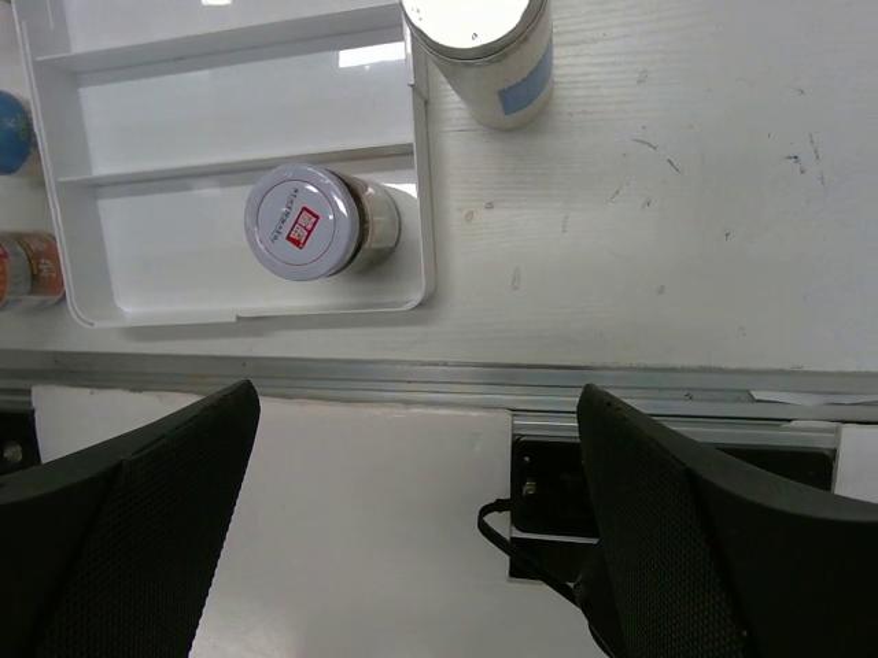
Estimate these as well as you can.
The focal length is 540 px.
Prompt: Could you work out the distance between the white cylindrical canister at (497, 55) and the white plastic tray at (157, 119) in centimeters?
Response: 29 centimeters

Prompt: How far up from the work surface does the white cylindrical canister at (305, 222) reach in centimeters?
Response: 10 centimeters

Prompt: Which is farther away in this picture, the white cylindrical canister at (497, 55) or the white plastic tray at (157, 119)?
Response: the white plastic tray

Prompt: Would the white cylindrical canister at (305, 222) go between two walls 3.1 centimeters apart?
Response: no

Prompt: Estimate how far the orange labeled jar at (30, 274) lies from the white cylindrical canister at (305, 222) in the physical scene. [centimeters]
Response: 26 centimeters

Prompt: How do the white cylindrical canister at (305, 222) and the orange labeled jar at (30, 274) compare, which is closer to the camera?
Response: the white cylindrical canister

